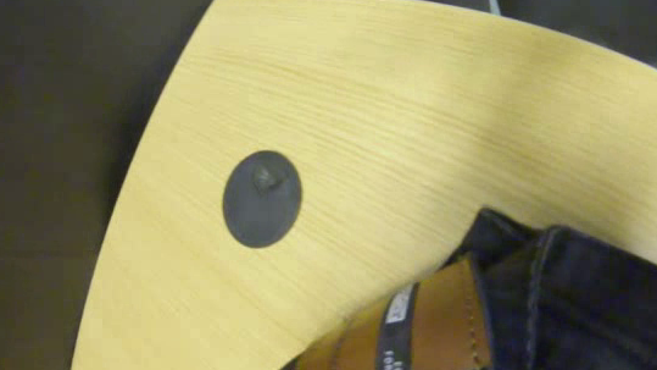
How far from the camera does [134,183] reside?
0.298 metres

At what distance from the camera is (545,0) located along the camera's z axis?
55.3 cm

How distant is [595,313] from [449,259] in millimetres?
67

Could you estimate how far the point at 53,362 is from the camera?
0.911ft

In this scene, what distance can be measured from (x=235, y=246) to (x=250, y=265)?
1.8 cm

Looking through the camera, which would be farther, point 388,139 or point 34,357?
point 34,357

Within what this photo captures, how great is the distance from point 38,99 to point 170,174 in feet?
0.396

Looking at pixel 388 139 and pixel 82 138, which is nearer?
pixel 388 139

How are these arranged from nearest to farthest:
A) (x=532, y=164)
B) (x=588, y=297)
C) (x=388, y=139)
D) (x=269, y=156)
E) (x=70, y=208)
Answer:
(x=588, y=297) → (x=532, y=164) → (x=388, y=139) → (x=269, y=156) → (x=70, y=208)

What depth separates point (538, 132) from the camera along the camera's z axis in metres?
0.150

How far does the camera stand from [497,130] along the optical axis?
0.160m

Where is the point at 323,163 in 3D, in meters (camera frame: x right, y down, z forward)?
(-0.002, -0.013, 0.204)

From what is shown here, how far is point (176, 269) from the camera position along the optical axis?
249mm

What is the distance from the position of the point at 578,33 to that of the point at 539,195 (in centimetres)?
72.3

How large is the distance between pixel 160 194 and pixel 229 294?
0.367 feet

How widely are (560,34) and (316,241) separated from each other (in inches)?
6.76

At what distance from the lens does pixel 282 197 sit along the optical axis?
0.212 m

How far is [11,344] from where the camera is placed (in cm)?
23.3

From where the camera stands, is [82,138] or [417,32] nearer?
[417,32]

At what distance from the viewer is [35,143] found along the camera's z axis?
224 millimetres

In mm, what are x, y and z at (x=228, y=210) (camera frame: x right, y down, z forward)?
(-61, 17, 232)

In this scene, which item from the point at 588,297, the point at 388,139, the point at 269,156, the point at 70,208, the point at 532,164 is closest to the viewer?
the point at 588,297

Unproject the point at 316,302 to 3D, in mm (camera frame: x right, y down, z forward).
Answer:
(-5, 66, 186)
